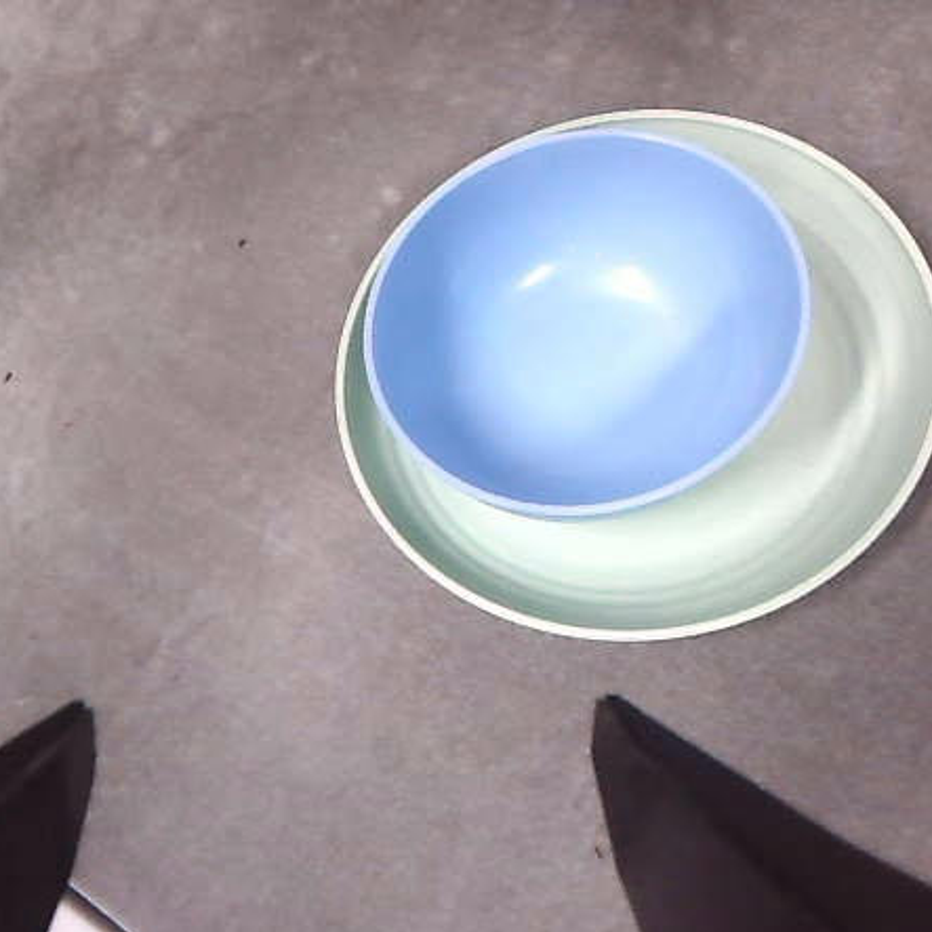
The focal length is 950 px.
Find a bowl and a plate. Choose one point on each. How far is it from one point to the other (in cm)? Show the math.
Bowl: at (585, 316), depth ≈ 36.9 cm
Plate: at (697, 562), depth ≈ 31.8 cm
Offset in the image plane ≈ 9.6 cm
Depth offset = 36.9 - 31.8 = 5.1 cm
Straight-line distance = √(offset in the image plane² + depth offset²) = √(9.6² + 5.1²) = 10.9 cm
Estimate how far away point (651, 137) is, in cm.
31.4
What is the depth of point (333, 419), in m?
0.381
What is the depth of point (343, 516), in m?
0.365
